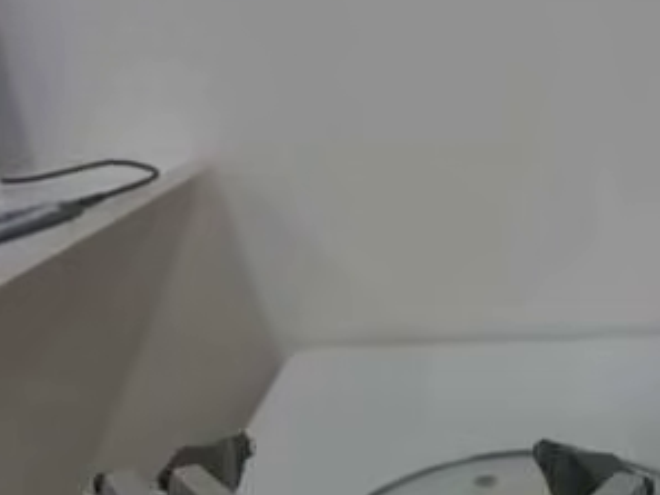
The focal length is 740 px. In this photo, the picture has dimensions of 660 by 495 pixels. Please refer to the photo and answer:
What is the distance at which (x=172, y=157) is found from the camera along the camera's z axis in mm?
737

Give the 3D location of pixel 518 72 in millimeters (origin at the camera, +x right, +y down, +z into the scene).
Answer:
(167, -153, 643)

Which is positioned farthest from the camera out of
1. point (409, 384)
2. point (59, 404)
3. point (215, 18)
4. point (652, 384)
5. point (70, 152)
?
point (59, 404)

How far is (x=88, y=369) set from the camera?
0.825 metres

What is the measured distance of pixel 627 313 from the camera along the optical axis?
2.194 feet

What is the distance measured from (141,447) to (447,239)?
16.78 inches

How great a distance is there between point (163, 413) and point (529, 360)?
1.345 feet

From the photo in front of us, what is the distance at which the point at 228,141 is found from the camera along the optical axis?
0.720 metres

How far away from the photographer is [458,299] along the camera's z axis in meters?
0.705

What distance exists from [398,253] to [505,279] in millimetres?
105

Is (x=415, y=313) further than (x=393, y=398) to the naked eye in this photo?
Yes

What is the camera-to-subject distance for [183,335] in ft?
2.579

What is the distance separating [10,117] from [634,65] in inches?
23.79

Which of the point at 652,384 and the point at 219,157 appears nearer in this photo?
the point at 652,384

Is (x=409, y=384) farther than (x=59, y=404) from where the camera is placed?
No

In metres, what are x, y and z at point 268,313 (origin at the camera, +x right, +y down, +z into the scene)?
(-0.062, 0.068, 0.756)

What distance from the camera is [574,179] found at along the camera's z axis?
65.3cm

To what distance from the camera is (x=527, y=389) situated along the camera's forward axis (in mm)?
601

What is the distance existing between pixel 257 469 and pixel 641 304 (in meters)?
0.379

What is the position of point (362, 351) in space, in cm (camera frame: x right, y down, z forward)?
(3.3, 10.2, 71.8)

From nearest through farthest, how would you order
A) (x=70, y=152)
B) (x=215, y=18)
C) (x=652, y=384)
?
1. (x=652, y=384)
2. (x=215, y=18)
3. (x=70, y=152)

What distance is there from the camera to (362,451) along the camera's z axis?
551 millimetres

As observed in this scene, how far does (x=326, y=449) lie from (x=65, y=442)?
0.432m
